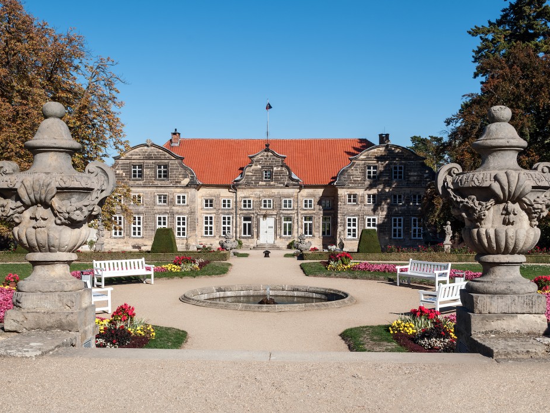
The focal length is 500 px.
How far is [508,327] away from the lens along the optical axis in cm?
583

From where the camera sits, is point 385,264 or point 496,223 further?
point 385,264

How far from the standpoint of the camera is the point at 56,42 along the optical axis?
22.9 metres

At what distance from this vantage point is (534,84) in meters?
25.4

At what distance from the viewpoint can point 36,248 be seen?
612 centimetres

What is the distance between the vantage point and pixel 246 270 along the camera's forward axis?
19.4 m

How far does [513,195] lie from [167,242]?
21.2 meters

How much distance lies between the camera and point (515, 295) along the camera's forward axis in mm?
5852

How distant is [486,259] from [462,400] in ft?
7.59

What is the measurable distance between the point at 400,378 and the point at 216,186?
32262 mm

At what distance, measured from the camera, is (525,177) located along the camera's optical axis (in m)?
5.73

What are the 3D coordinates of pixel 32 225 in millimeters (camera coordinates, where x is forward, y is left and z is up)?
(5999, 2923, -231)

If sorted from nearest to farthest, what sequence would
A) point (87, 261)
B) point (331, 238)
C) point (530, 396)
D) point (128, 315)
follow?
point (530, 396) < point (128, 315) < point (87, 261) < point (331, 238)

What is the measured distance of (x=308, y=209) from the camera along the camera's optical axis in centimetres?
3633

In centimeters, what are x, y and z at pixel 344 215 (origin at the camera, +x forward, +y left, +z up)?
(3551, -494, -65)

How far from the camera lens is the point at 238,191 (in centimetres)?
3629

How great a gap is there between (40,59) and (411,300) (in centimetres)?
1920

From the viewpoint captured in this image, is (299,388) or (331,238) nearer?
(299,388)

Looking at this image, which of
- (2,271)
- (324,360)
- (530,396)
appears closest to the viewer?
(530,396)

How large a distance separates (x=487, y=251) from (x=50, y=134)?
18.1ft

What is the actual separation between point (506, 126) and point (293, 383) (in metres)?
3.99

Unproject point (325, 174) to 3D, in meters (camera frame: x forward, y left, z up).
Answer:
(37.31, -3.78, 2.40)
